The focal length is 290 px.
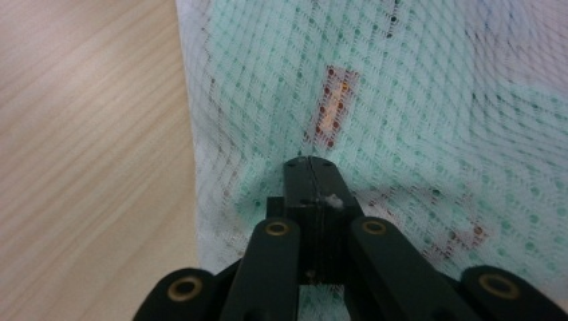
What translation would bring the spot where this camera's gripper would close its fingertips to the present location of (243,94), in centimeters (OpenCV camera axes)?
(-2.6, -3.5, 0.5)

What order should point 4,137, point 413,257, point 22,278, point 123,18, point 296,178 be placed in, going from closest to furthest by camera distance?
point 413,257
point 296,178
point 22,278
point 4,137
point 123,18

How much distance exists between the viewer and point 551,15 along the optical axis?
0.145 meters

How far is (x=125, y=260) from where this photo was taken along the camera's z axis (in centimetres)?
11.3

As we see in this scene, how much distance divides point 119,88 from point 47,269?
0.086 m

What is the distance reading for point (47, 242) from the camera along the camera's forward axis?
117 millimetres

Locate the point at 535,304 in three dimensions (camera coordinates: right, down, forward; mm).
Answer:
(45, 26, 52)

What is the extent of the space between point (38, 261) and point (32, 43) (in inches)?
4.91

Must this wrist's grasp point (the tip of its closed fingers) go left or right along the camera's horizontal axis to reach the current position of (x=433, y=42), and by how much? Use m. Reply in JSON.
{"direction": "right", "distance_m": 0.059}

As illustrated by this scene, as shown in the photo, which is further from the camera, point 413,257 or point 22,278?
point 22,278

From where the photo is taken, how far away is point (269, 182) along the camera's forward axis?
0.109 meters

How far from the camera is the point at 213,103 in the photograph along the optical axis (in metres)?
0.120

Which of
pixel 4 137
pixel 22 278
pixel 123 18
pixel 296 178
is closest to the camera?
pixel 296 178

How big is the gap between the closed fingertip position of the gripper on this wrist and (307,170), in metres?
0.017

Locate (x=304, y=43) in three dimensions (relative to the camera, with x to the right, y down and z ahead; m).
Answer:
(0.009, -0.051, 0.125)

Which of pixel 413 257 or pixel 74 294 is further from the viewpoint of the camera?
pixel 74 294

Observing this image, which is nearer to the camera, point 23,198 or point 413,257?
point 413,257

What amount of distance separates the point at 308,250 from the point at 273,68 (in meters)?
0.077

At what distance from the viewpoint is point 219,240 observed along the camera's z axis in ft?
0.311

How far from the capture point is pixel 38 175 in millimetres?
129

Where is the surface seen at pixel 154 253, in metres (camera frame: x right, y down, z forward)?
(-0.051, 0.036, 0.113)

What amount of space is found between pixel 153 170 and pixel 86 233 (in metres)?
0.036

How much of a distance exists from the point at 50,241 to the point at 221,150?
0.080 meters

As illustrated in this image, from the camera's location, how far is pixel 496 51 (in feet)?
0.451

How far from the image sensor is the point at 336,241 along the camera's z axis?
0.259ft

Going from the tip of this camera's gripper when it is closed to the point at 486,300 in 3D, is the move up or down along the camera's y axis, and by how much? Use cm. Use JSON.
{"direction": "down", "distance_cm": 1.8}

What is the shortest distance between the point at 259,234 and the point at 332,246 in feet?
0.074
